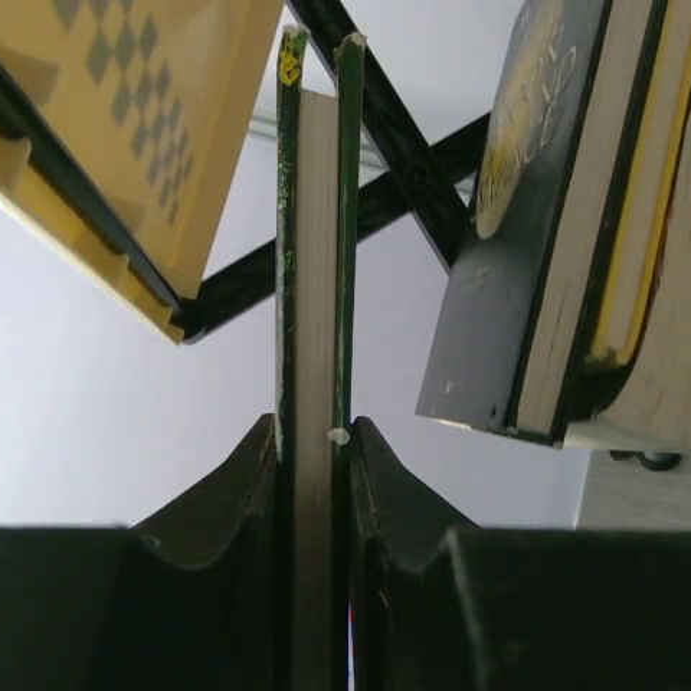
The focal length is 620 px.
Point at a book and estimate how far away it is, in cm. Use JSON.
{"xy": [318, 118], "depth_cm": 11.2}
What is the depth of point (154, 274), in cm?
23.8
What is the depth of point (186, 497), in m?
0.093
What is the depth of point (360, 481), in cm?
10.1
